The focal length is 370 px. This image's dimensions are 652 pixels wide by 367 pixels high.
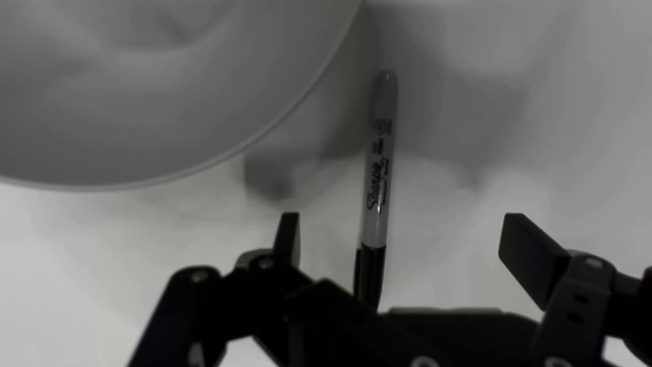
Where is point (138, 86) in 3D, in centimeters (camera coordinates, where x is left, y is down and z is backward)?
(7.9, -4.1, -15.5)

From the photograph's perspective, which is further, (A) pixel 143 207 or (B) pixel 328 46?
(A) pixel 143 207

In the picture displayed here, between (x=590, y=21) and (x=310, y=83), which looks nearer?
(x=310, y=83)

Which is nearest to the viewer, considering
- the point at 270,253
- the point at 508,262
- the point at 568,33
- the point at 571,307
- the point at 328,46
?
the point at 571,307

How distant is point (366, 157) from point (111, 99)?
114 millimetres

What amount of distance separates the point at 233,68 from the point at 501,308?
0.657 feet

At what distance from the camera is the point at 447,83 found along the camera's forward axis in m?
0.178

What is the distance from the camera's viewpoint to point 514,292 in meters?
0.220

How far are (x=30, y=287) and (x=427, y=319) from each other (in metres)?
0.210

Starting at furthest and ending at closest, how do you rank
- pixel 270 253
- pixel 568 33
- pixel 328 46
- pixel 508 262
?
1. pixel 568 33
2. pixel 508 262
3. pixel 270 253
4. pixel 328 46

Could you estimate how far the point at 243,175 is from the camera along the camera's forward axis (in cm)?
18.6

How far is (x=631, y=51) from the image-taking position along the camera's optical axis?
0.585ft

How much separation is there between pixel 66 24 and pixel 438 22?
0.512ft

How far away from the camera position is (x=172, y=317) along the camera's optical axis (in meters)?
0.091

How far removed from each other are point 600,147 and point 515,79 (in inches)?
2.43

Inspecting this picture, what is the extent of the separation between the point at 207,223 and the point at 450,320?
13.7cm

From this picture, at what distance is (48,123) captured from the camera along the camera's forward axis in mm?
131

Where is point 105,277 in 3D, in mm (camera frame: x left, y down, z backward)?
(118, 49, -199)

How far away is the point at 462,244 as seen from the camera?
8.16 inches

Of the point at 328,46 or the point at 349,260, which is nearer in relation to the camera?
the point at 328,46

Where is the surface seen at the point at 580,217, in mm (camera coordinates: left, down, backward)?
(-140, 18, -207)

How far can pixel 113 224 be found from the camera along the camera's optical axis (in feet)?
0.622

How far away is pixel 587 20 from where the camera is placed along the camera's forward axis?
0.172m
